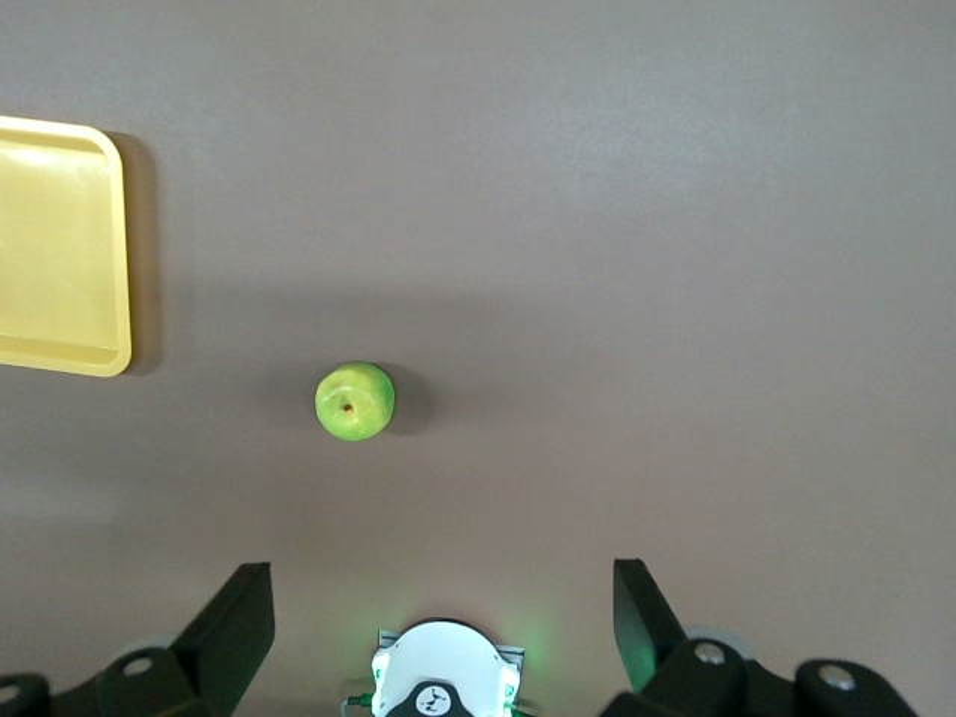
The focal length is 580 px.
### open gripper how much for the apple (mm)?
79

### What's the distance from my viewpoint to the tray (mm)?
644

